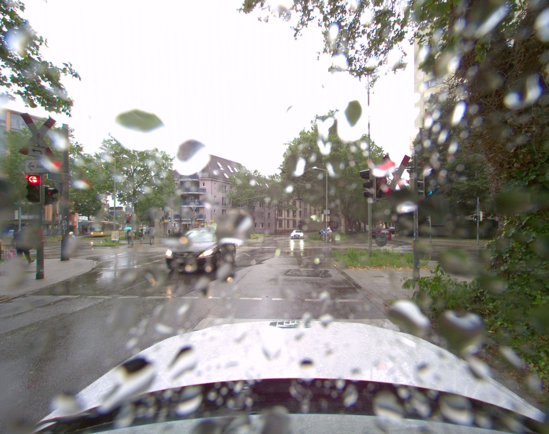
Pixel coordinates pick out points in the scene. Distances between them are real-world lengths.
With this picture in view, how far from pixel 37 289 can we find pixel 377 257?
1118cm

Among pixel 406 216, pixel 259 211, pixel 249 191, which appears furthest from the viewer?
pixel 259 211

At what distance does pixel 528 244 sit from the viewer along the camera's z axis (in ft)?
68.9

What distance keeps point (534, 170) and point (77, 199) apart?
35.1 m

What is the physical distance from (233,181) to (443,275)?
49.9 m

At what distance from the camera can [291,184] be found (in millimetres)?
38051

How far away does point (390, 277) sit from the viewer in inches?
266

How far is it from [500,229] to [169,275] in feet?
156

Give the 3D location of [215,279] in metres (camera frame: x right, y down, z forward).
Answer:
(-1.67, 1.77, 7.17)

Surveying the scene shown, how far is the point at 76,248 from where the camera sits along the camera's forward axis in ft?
50.6

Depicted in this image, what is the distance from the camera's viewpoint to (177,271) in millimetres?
8473

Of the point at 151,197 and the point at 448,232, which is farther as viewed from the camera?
the point at 151,197

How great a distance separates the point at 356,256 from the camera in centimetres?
1027

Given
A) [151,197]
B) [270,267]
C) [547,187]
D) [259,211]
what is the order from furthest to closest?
[259,211] → [151,197] → [547,187] → [270,267]

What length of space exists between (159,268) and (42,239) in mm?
3426

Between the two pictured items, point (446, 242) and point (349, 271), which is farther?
point (349, 271)

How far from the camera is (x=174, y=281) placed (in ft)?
27.3

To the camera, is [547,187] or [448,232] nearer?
[448,232]

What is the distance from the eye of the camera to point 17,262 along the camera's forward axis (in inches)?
445

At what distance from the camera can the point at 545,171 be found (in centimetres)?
2543

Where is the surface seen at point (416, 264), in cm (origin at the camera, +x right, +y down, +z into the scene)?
(535, 177, 918)

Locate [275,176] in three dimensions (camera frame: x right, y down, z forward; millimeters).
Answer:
(476, -10098, 64960)

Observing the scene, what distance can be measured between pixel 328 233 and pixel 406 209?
1816 centimetres
